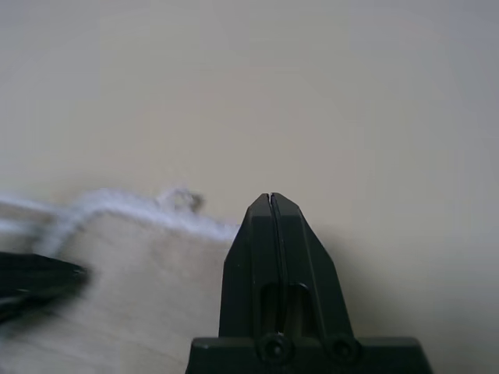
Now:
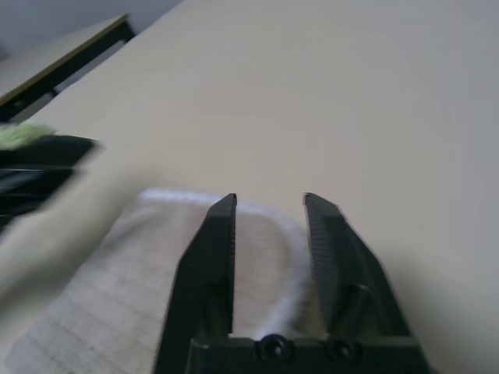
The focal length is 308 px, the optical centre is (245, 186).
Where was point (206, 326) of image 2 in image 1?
on the gripper
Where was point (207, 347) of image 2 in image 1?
on the gripper
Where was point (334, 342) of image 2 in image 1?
on the gripper
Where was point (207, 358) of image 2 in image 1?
on the gripper
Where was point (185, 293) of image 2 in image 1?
on the gripper
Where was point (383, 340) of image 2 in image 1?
on the gripper
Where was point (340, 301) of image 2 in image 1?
on the gripper
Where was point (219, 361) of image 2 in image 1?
on the gripper
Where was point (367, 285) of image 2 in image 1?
on the gripper
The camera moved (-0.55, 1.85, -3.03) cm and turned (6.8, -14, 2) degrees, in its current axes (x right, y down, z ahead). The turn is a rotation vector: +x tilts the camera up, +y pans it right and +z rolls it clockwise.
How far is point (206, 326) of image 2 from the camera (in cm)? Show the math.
Same point in image 1: it moves with the camera, so can't triangulate
Estimated depth ≈ 7.4 cm
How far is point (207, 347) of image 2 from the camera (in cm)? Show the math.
Same point in image 1: it moves with the camera, so can't triangulate
Estimated depth ≈ 6.4 cm
